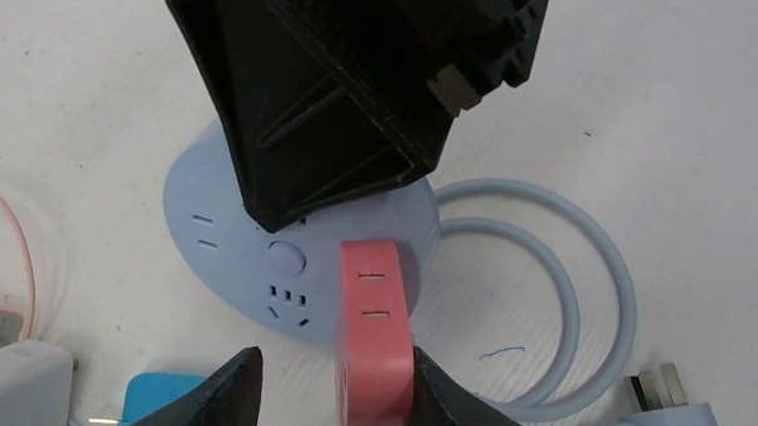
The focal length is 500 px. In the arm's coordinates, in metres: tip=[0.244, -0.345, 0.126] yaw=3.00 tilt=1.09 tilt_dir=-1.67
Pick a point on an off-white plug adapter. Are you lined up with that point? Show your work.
Off-white plug adapter: at (10, 393)
Going straight down, the gripper lands at: (333, 355)
Gap right in the picture ≈ -0.149 m
Gap up in the picture ≈ -0.010 m
Picture right, in the arm's axes = (cos(yaw), sin(yaw)) = (cos(3.00), sin(3.00)) = (-0.990, 0.141)
Picture up, in the arm's axes = (-sin(yaw), cos(yaw)) = (-0.141, -0.990)
Move = gap right * picture right + gap up * picture up = -0.149 * (-0.990, 0.141) + (-0.010) * (-0.141, -0.990) = (0.149, -0.011) m
Goal = tip + move = (0.244, -0.345) + (0.149, -0.011) = (0.393, -0.356) m
Length of the move = sqrt(0.149^2 + (-0.011)^2) = 0.149 m
Lined up (within 0.02 m)? 0.149 >= 0.02, so no
